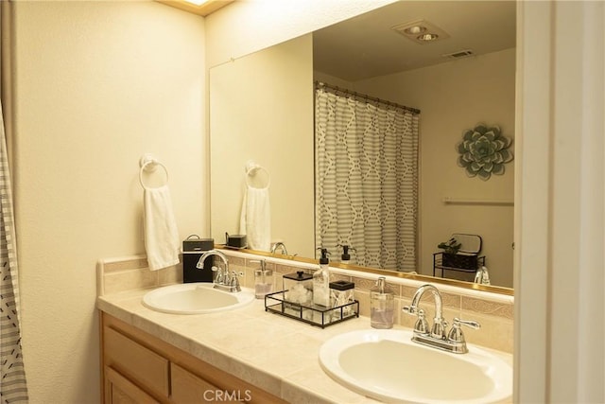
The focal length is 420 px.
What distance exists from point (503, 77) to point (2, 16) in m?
1.81

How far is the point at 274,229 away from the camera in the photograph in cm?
191

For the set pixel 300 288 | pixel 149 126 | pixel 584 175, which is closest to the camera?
pixel 584 175

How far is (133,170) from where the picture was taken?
1.92 metres

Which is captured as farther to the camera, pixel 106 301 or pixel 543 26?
pixel 106 301

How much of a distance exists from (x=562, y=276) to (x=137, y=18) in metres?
2.05

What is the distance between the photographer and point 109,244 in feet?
6.08

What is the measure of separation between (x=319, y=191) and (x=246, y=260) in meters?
0.53

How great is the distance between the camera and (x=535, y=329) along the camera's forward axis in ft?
1.46

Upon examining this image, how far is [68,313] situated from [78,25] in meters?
1.21

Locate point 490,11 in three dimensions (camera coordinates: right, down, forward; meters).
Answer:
(0.55, -0.56, 1.22)

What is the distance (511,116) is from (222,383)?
44.0 inches

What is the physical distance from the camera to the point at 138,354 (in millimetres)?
1544

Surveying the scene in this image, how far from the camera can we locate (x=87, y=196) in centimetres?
178

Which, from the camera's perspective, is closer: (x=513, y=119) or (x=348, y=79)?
(x=513, y=119)

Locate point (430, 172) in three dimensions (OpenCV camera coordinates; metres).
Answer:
(0.42, -0.10, 1.37)

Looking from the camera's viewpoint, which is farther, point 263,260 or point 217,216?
point 217,216

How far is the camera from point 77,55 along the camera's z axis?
5.72 ft

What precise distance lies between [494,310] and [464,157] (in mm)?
460

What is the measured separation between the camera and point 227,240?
2121 mm

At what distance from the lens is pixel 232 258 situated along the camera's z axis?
6.70 ft

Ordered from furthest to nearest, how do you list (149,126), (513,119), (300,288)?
(149,126), (300,288), (513,119)

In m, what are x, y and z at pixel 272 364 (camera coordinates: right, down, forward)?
(-0.08, 0.42, 1.08)
